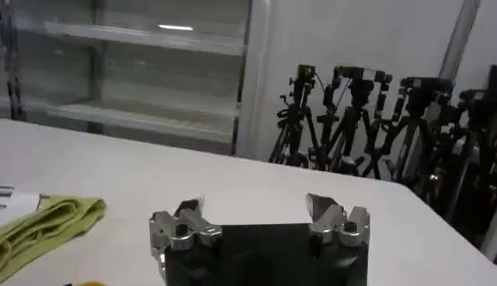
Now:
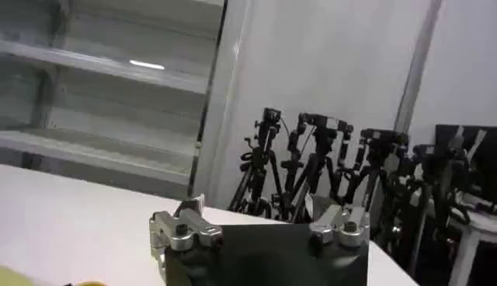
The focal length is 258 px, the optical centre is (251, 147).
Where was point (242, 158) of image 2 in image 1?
[279, 115]
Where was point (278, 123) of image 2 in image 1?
[313, 78]
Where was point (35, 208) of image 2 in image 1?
[123, 165]
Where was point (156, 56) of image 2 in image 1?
[189, 20]
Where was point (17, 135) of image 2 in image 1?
[83, 108]
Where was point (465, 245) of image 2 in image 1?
out of view
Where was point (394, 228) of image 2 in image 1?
[432, 177]
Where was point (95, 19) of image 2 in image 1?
out of view
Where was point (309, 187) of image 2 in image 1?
[345, 140]
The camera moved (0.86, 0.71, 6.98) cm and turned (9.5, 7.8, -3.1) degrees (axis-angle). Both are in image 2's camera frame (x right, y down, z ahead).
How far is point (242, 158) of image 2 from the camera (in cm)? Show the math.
Same point in image 1: (279, 115)
Lens distortion: small
Corrected for the turn = (279, 115) rotated by (-9.5, -7.8, 3.1) degrees = (244, 159)
Parallax in x = 244 − 242 = 2 px, too small to triangulate
Depth ≈ 128.8 cm
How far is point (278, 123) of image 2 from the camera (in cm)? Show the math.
Same point in image 1: (313, 78)
Lens distortion: small
Corrected for the turn = (313, 78) rotated by (-9.5, -7.8, 3.1) degrees = (278, 126)
Parallax in y = 126 − 123 = 3 px, too small to triangulate
Depth ≈ 102.9 cm
